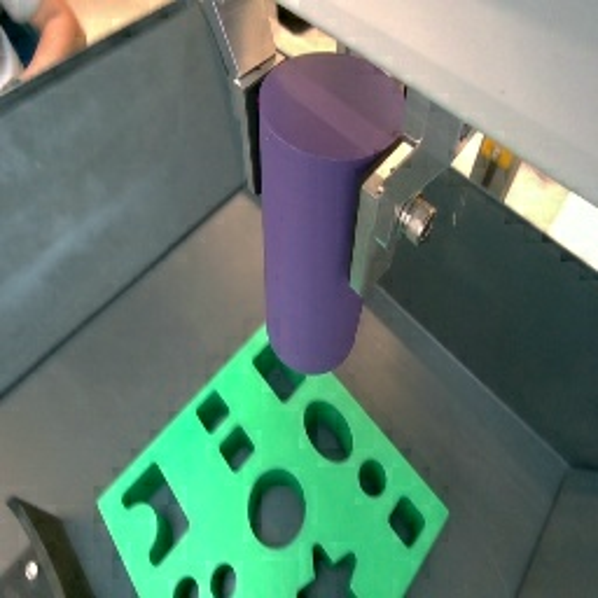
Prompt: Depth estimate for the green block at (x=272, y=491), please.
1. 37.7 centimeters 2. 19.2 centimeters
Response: 1

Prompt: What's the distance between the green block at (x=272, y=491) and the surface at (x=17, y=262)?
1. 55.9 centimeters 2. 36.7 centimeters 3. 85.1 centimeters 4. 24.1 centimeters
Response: 2

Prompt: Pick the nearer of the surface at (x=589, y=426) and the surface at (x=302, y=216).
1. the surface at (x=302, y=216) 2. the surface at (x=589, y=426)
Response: 1

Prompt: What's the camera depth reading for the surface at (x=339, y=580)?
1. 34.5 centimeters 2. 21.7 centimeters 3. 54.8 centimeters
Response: 1

